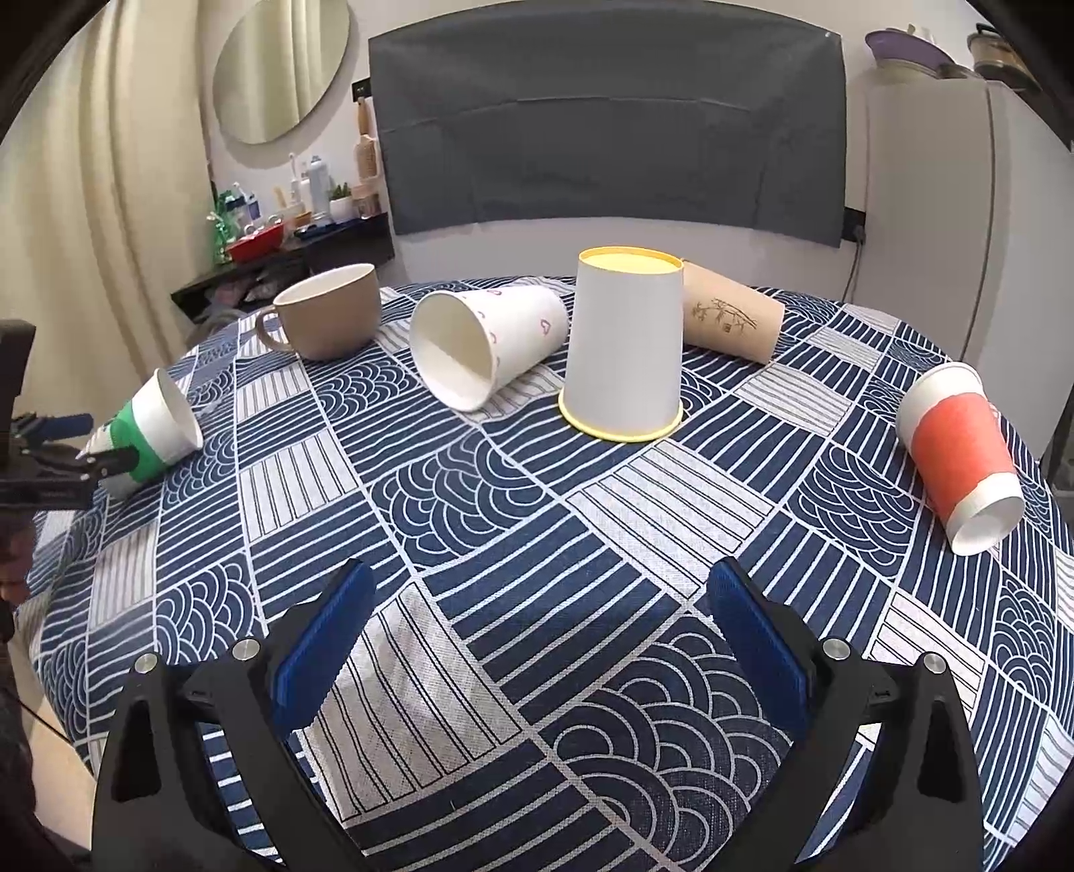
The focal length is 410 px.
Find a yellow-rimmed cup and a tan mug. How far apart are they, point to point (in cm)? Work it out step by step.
Yellow-rimmed cup: pixel (624, 352), depth ≈ 19.7 cm
Tan mug: pixel (329, 313), depth ≈ 30.1 cm
Gap in the image plane ≈ 22.3 cm
Depth gap = 30.1 − 19.7 = 10.4 cm
Distance = √(gap in the image plane² + depth gap²) = √(22.3² + 10.4²) = 24.6 cm
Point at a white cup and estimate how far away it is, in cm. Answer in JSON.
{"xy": [505, 343], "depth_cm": 22.5}
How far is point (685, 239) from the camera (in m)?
0.845
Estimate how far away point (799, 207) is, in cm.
71.3
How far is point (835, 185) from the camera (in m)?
0.645
